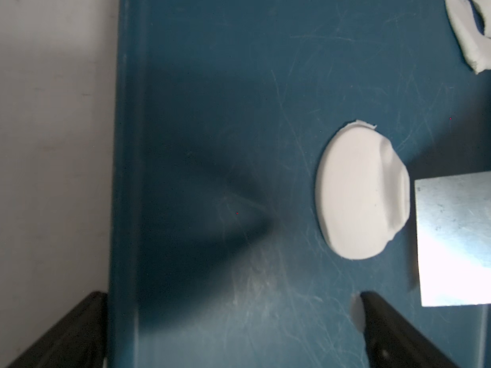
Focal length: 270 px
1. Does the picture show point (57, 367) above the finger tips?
No.
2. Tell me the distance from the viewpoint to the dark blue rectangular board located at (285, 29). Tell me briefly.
Roughly 119 mm.
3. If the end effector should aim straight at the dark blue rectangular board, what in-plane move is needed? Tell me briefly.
Roughly 22 mm right and 79 mm up.
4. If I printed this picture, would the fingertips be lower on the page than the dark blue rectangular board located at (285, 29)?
Yes.
